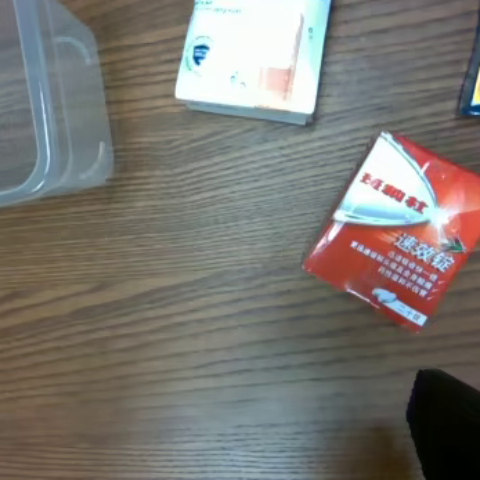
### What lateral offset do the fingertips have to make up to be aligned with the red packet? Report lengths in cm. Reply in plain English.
12.0 cm right, roughly.

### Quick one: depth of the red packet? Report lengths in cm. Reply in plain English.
Roughly 23.4 cm from the viewpoint.

